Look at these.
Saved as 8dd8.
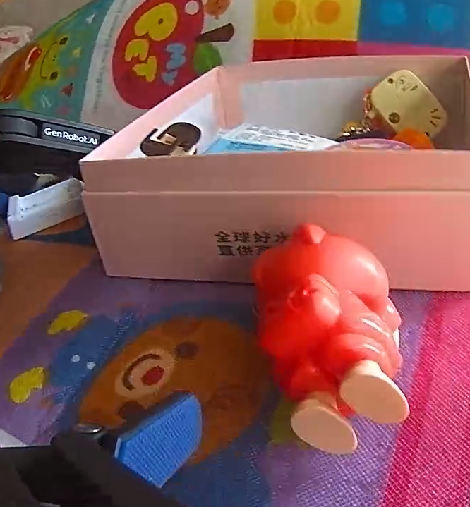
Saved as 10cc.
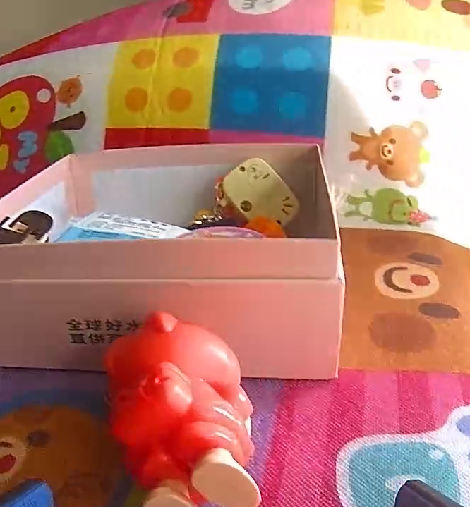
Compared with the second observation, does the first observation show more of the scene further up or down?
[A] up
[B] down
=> B
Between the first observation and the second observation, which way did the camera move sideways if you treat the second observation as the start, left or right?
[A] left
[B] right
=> A
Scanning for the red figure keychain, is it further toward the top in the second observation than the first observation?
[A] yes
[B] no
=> B
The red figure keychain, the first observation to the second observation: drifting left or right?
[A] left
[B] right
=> A
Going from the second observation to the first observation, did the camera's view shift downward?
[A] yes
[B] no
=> A
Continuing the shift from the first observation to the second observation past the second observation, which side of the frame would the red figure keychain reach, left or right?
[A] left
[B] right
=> A
